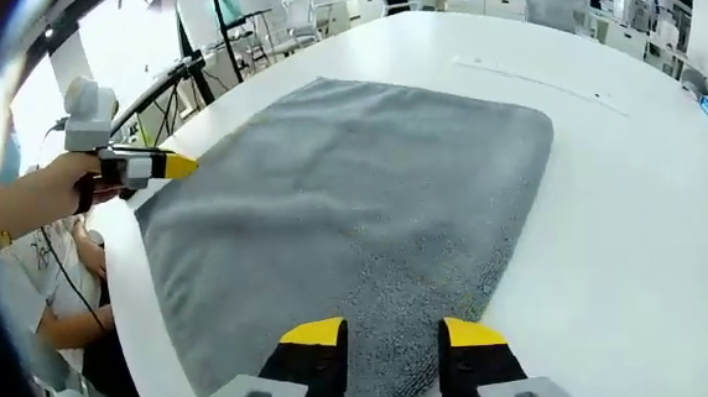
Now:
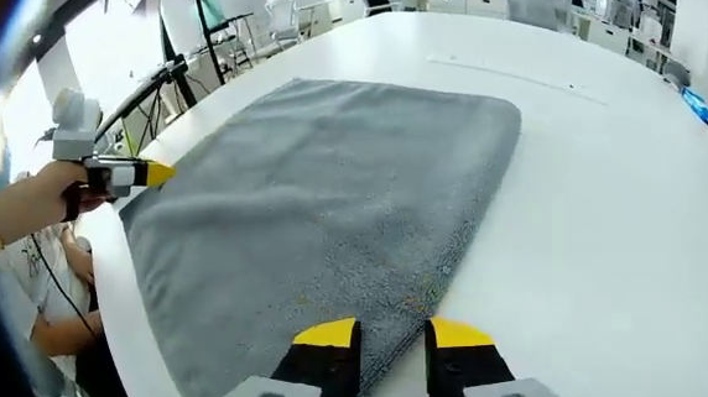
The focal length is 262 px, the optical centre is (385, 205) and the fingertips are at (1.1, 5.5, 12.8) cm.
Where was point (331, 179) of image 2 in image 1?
[362, 188]
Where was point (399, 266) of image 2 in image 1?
[438, 284]
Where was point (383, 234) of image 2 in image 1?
[420, 249]
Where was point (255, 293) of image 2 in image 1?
[283, 306]
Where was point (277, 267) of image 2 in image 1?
[309, 281]
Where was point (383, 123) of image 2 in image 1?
[412, 128]
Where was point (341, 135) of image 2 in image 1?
[371, 139]
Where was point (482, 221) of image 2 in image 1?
[519, 238]
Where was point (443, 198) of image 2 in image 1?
[481, 213]
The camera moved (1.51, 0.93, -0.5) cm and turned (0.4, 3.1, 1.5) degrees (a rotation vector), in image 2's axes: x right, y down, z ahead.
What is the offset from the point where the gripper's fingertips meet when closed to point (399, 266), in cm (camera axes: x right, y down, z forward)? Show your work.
In image 1: (438, 284)
Lens distortion: too large to triangulate
Estimated depth ≈ 14.7 cm
Right of the camera = (x - centre x) × depth / focal length = (399 - 385) × 14.7 / 262 = 0.8 cm
Down from the camera = (y - centre y) × depth / focal length = (266 - 205) × 14.7 / 262 = 3.4 cm
Offset = (right, down, depth) - fingertips = (0.8, 3.4, 14.7) - (1.1, 5.5, 12.8) = (-0.3, -2.1, 1.9) cm
Between the fingers? no
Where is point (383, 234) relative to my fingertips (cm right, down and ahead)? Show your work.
In image 1: (420, 249)
Lens distortion: small
With the camera's turn undone = (420, 249) rotated by (-0.4, -3.1, -1.5) degrees = (407, 250)
Parallax in x = 407 - 383 = 24 px
Pixels from centre = 407 - 385 = 22 px
Depth = (focal length × move right - pixels from centre × move ahead) / parallax = (262 × 1.51 - 22 × (-0.5)) / 24 = (395.62 - (-11)) / 24 = 406.62 / 24 = 16.9 cm
Right of the camera = (x - centre x) × depth / focal length = (383 - 385) × 16.9 / 262 = -0.1 cm
Down from the camera = (y - centre y) × depth / focal length = (234 - 205) × 16.9 / 262 = 1.9 cm
Offset = (right, down, depth) - fingertips = (-0.1, 1.9, 16.9) - (1.1, 5.5, 12.8) = (-1.2, -3.6, 4.1) cm
Between the fingers? no
